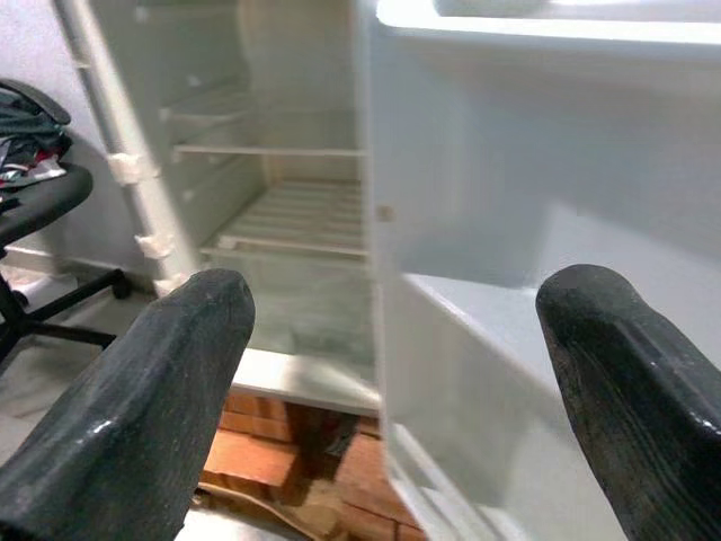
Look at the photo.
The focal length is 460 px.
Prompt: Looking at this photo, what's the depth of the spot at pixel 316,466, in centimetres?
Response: 92.0 cm

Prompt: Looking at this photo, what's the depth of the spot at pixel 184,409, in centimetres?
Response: 6.9 cm

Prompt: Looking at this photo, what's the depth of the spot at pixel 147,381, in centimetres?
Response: 6.1 cm

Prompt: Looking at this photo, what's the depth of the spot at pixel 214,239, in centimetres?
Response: 76.5 cm

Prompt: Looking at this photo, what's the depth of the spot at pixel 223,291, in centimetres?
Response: 8.6 cm

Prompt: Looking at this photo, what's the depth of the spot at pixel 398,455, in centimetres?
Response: 54.5 cm

